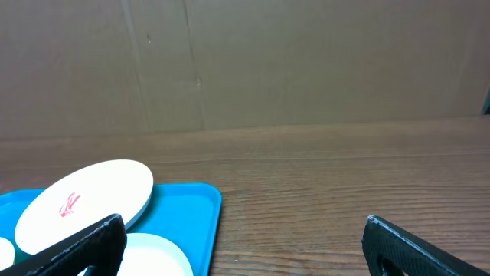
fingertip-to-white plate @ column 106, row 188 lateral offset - Left 9 in.
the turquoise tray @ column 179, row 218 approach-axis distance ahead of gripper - 8 in.
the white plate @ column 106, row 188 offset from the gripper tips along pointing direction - 11 in.
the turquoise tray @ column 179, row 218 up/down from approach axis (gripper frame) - Down 7 in.
